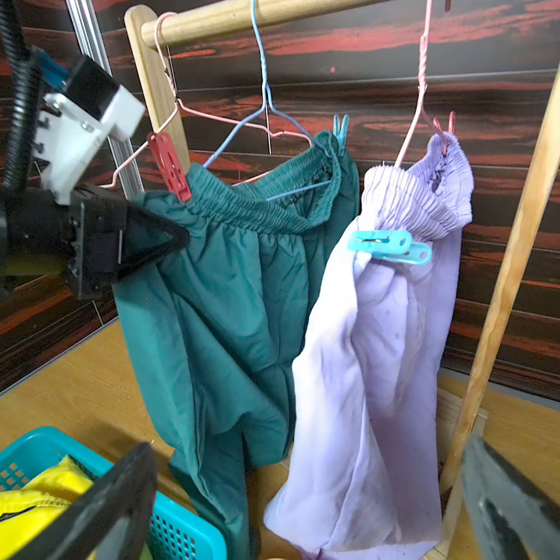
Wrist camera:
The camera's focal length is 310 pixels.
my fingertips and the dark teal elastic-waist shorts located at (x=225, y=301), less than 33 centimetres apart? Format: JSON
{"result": true}
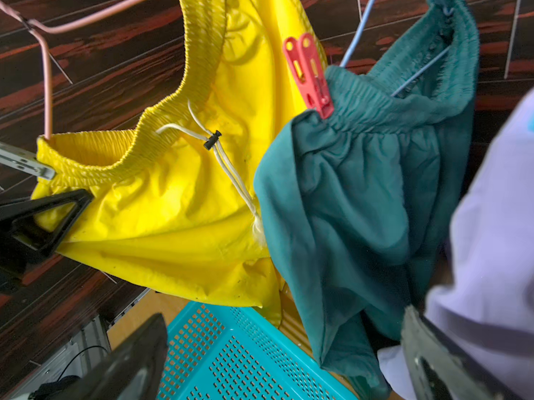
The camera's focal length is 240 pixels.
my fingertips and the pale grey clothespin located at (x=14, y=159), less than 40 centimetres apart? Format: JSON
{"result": true}
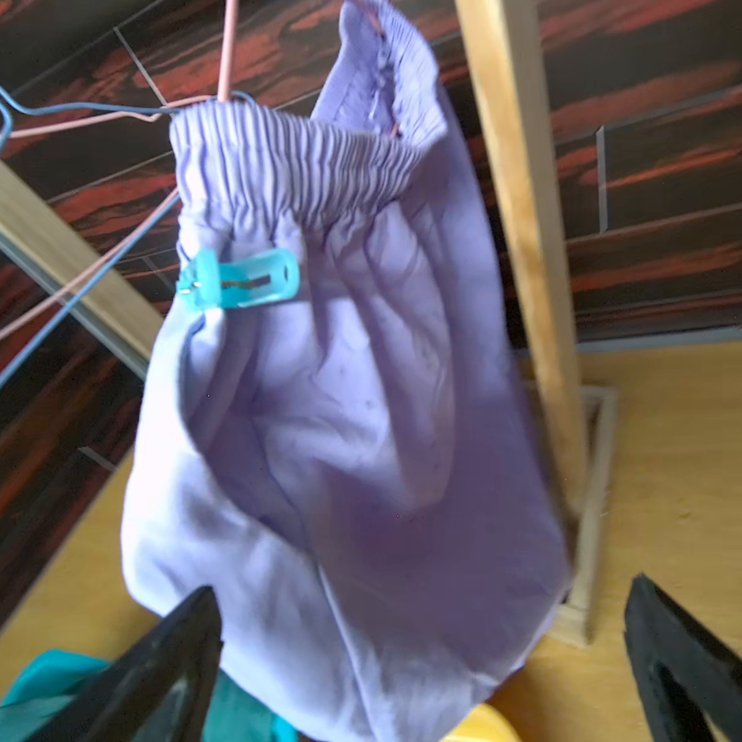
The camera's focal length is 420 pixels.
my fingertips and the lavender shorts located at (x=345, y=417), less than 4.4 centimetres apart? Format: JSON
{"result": false}
